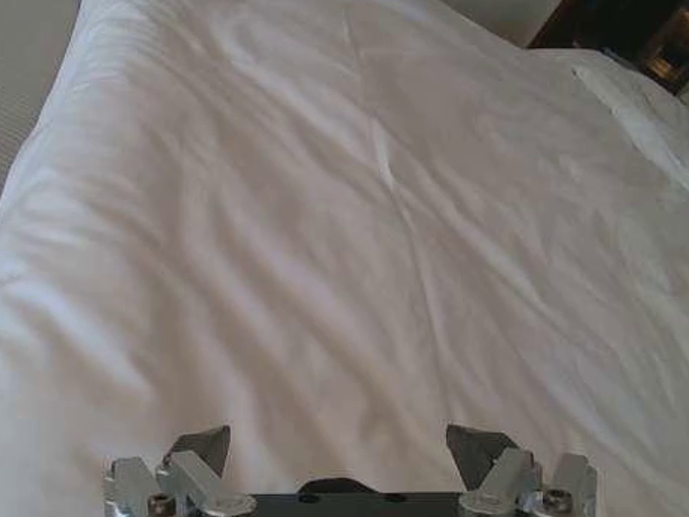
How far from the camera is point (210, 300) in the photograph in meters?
0.384

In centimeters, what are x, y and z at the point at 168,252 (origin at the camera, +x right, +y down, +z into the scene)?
(-11.8, -0.4, 39.5)

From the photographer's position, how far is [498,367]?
0.478 m

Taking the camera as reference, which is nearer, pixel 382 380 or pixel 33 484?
pixel 33 484

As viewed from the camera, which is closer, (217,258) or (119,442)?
(119,442)

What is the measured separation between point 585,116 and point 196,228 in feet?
3.600

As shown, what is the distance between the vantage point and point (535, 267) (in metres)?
0.654

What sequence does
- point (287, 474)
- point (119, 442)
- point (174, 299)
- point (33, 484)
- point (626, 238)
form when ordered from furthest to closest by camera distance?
1. point (626, 238)
2. point (174, 299)
3. point (287, 474)
4. point (119, 442)
5. point (33, 484)

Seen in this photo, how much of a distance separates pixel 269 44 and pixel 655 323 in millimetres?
563

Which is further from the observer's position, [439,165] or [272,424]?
[439,165]

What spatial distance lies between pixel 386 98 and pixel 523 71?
26.44 inches

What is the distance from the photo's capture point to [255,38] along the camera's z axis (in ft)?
2.415

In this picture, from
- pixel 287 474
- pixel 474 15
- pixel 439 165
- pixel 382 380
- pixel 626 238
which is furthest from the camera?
pixel 474 15

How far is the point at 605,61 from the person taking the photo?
1.755 meters

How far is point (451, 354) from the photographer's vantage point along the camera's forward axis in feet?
1.492

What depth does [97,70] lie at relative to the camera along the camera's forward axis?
1.787 feet

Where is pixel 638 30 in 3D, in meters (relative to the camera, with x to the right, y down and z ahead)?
(1.648, -1.273, 3.548)

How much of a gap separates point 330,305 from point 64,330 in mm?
187

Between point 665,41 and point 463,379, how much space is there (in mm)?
2449

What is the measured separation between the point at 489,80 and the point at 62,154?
0.824m

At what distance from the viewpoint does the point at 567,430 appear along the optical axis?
477mm

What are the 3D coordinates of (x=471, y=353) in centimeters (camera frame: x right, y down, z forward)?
(9.9, 7.5, 46.9)

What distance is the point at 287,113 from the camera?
2.084 ft
